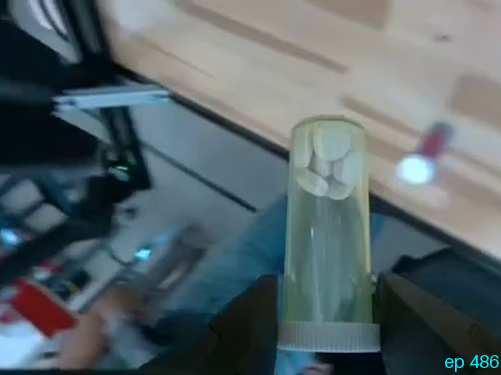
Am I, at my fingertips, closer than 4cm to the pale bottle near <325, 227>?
yep

